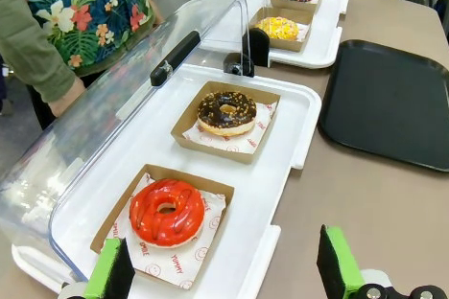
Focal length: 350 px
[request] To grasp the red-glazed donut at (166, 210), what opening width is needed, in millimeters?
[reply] 93 mm
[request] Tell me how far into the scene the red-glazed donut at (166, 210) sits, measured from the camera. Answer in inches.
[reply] 16.9 in
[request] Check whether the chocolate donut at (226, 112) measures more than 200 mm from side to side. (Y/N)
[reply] N
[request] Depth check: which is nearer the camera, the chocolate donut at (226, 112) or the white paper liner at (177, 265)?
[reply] the white paper liner
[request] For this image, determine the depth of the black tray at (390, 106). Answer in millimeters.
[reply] 561 mm
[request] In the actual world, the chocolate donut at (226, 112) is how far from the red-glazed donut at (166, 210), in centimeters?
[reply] 19.9 cm
